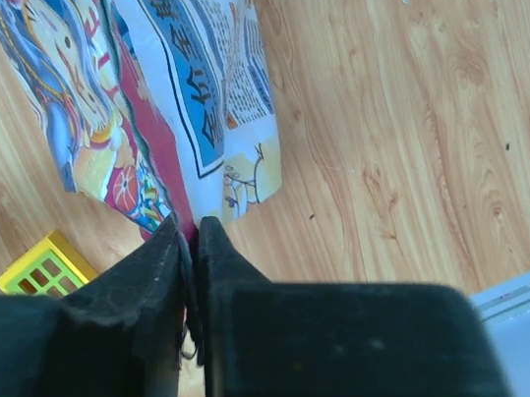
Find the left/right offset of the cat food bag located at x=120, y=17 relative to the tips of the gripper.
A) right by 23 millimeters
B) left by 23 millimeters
B) left by 23 millimeters

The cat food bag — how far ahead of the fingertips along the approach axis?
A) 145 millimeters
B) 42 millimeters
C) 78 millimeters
B) 42 millimeters

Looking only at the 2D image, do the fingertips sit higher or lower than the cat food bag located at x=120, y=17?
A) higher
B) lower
B) lower

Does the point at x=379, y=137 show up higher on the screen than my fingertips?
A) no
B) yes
B) yes

